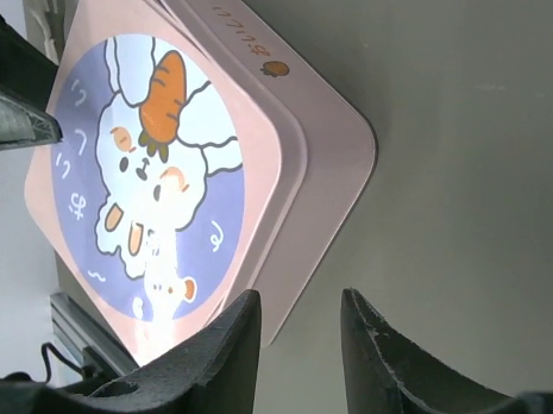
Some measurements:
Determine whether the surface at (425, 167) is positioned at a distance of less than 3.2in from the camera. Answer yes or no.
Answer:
no
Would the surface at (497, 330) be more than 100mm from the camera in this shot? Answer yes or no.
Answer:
yes
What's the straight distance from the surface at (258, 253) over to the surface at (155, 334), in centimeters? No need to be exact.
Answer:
10
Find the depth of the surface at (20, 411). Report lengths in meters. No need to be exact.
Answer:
0.03
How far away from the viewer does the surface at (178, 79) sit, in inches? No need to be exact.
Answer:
10
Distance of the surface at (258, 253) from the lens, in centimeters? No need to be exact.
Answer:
22
